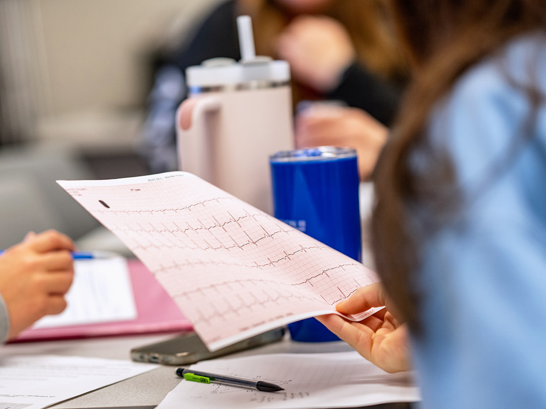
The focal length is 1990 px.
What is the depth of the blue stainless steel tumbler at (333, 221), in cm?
183.4
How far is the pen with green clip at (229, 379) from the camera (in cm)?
173.8
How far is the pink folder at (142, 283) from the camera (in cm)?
198.4
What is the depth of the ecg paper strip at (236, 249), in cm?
171.4
